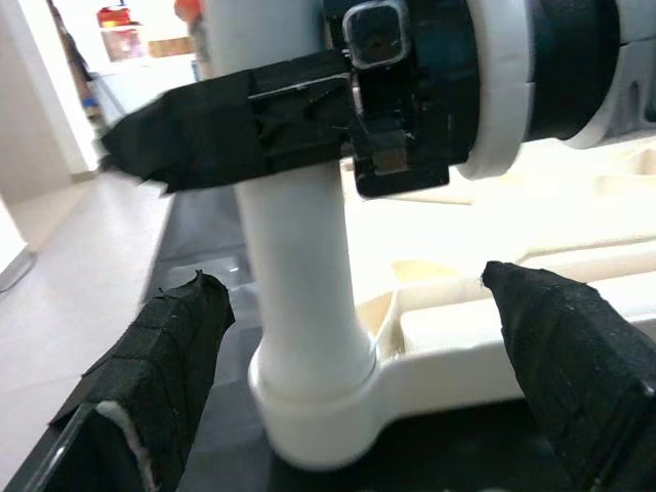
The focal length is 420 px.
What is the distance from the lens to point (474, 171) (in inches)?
4.58

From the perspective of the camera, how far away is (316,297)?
0.15 m

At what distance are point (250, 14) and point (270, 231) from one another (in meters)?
0.06

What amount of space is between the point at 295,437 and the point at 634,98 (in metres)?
0.16

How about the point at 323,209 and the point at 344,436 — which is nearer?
the point at 323,209

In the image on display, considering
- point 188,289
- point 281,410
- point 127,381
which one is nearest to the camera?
point 127,381

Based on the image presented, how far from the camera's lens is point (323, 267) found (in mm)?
146

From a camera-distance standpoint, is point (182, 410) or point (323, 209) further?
point (323, 209)

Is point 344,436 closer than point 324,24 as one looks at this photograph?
No

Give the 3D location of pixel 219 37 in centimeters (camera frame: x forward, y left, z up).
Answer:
(10.8, 2.8, 5.4)

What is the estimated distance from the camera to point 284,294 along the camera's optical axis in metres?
0.15

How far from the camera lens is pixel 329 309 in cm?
15.6

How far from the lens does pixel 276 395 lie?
0.17 metres

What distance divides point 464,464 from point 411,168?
0.435ft

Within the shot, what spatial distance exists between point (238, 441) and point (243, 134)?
0.503ft

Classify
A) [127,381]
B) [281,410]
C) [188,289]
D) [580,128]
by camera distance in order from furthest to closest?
[281,410] > [580,128] > [188,289] > [127,381]

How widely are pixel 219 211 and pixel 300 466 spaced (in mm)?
328

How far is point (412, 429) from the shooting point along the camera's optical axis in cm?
19.1

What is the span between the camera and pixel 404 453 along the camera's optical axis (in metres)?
0.18

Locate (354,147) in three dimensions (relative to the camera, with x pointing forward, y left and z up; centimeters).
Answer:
(10.5, -0.6, 2.5)

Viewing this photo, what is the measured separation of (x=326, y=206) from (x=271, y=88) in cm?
4.3

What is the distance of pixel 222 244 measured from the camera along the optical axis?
38.9 cm

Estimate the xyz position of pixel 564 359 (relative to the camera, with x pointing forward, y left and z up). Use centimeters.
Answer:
(7.3, -4.1, -2.0)
